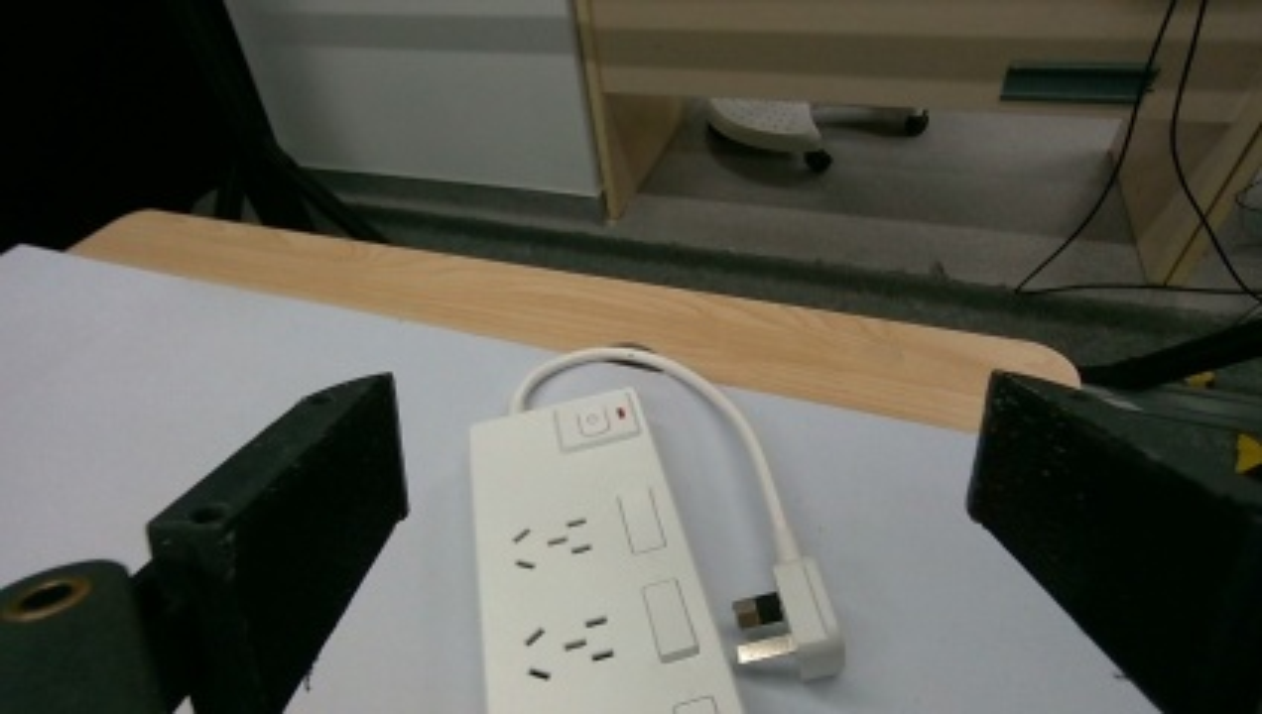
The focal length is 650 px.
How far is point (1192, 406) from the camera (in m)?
1.055
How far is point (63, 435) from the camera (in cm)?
37.5
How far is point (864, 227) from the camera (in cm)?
153.8
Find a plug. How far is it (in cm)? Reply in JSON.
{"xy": [790, 617], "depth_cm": 22.6}
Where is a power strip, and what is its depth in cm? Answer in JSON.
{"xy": [596, 596], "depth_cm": 24.6}
